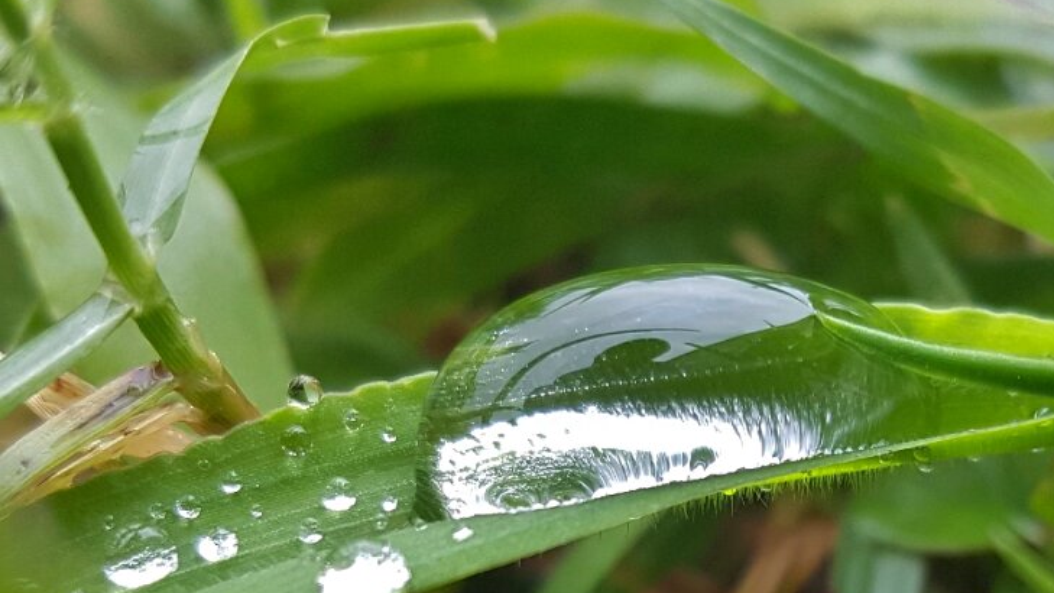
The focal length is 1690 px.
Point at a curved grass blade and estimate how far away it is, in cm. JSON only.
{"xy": [207, 94], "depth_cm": 4.7}
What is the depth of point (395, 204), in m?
0.070
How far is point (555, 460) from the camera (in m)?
0.041
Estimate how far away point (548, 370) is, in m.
0.043
